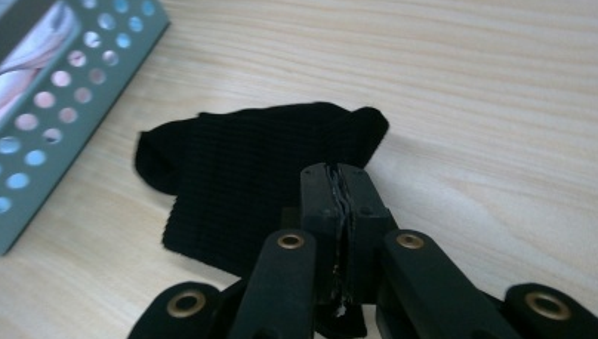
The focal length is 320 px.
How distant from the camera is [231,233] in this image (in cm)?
14.9

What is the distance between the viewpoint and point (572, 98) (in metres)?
0.162

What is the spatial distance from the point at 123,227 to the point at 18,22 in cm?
10.9

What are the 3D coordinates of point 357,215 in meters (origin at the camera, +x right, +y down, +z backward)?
(0.014, 0.011, -0.077)

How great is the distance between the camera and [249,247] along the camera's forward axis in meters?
0.143

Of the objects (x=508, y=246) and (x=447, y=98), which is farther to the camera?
(x=447, y=98)

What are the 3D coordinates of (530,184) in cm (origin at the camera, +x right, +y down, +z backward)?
(10.9, 0.7, -14.9)

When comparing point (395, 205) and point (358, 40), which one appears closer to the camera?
point (395, 205)

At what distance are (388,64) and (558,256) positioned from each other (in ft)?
0.423

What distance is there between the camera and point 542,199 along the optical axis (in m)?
0.146

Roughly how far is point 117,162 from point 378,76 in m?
0.169

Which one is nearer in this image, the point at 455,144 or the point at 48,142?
the point at 455,144

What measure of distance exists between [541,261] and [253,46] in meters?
0.201

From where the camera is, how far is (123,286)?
0.168 m

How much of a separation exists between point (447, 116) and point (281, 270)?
14.5cm

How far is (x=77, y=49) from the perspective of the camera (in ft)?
0.614

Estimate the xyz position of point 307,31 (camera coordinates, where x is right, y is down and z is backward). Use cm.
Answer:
(0.6, -9.2, -21.5)

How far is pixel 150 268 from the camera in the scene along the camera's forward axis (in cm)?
16.9

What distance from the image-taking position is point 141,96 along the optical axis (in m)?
0.221

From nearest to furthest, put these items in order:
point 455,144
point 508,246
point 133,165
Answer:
point 508,246 < point 455,144 < point 133,165

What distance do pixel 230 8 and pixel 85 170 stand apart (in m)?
0.152

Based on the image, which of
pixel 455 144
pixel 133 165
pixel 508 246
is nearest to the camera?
pixel 508 246

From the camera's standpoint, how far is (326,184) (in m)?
0.095
